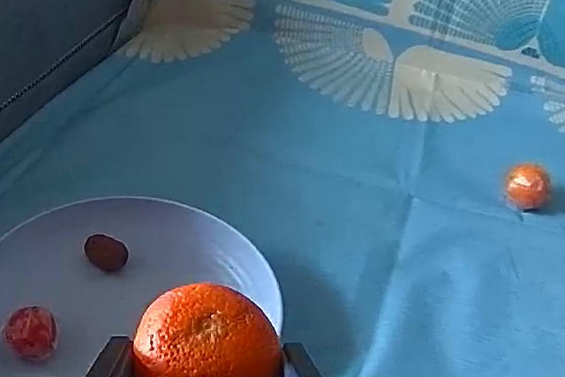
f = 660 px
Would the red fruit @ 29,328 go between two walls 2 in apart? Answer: yep
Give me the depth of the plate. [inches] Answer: 18.2
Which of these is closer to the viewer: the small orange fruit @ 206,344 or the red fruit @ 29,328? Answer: small orange fruit
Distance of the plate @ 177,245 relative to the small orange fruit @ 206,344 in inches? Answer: 13.1
